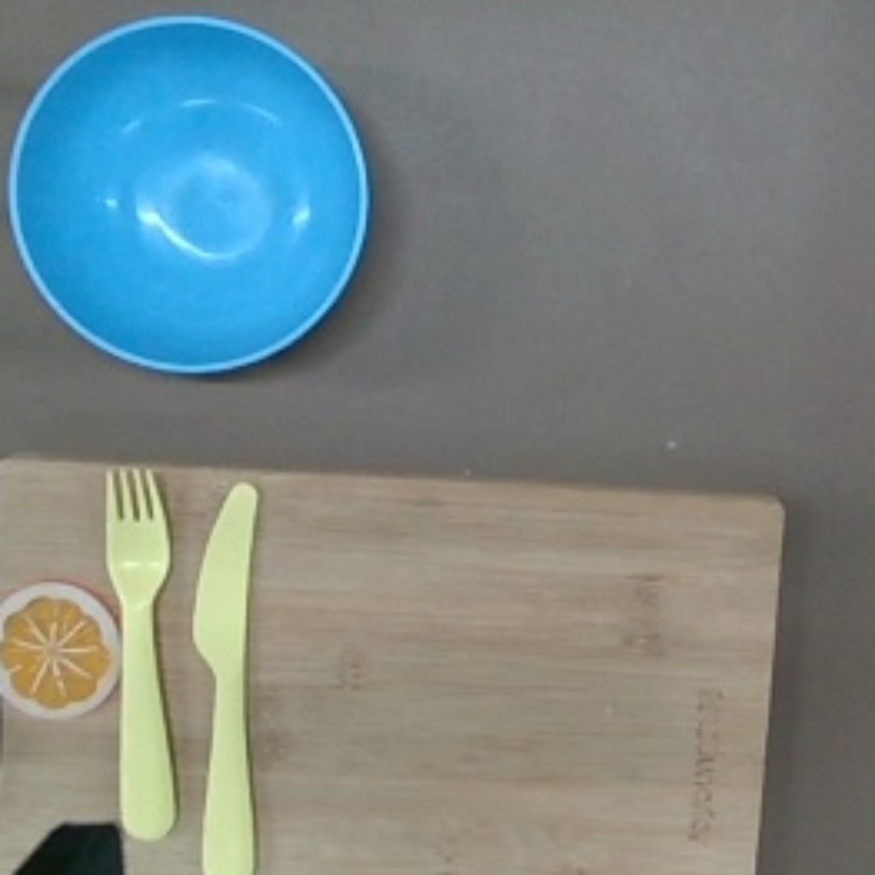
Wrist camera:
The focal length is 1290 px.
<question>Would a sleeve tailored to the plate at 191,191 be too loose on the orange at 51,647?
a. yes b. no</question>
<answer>a</answer>
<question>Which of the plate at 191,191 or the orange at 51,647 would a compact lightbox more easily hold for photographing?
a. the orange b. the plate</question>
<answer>a</answer>
